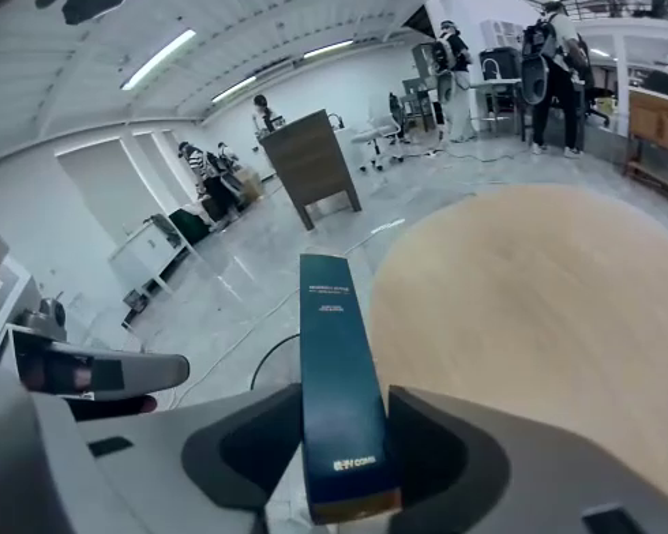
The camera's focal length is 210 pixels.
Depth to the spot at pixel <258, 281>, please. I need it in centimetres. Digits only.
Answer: 130.7
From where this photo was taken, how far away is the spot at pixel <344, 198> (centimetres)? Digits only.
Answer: 188.8
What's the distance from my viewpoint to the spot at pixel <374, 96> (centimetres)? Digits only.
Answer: 206.6
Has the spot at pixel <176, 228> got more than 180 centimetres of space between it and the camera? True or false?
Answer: true
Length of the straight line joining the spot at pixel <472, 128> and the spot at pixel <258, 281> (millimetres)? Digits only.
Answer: 3368
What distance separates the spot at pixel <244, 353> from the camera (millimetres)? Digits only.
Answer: 851
